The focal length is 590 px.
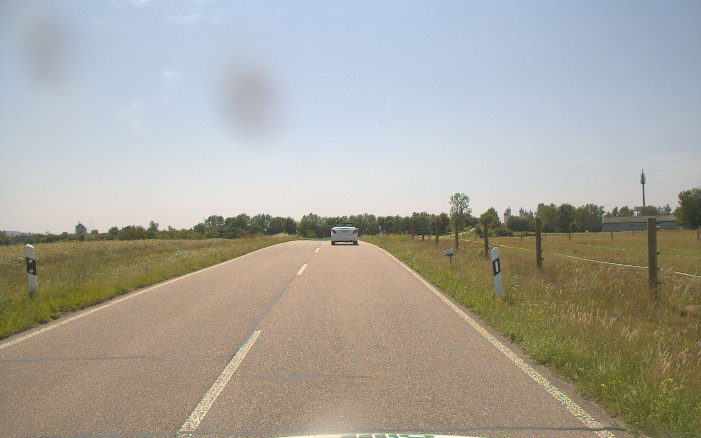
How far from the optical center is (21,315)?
8396mm

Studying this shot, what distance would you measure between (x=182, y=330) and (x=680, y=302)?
23.2ft

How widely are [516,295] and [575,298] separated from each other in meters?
0.96

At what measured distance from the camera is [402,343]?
7.05 metres

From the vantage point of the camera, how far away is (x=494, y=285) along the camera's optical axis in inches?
403

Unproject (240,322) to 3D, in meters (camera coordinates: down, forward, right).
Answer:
(1.46, 8.43, -1.66)

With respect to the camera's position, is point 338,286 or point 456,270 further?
point 456,270

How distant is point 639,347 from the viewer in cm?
561

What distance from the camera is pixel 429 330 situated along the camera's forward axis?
7.87m

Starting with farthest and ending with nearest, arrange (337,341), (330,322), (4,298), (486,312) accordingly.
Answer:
(4,298)
(486,312)
(330,322)
(337,341)

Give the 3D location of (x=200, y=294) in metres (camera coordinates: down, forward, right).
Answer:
(1.48, 11.61, -3.07)

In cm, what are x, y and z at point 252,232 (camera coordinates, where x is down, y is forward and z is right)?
(128, 4679, -825)

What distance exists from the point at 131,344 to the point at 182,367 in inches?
57.3

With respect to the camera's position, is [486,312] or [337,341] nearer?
[337,341]

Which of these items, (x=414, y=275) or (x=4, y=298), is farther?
(x=414, y=275)

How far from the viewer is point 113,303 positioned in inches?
416

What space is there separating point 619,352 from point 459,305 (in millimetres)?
4364

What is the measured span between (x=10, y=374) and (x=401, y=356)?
3.94m

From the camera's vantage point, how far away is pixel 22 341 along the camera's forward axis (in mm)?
7372

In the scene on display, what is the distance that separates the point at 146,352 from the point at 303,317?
2626mm

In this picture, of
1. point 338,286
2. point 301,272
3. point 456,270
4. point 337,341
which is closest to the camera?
point 337,341

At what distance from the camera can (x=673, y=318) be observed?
24.6ft

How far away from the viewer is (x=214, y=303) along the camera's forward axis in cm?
1040
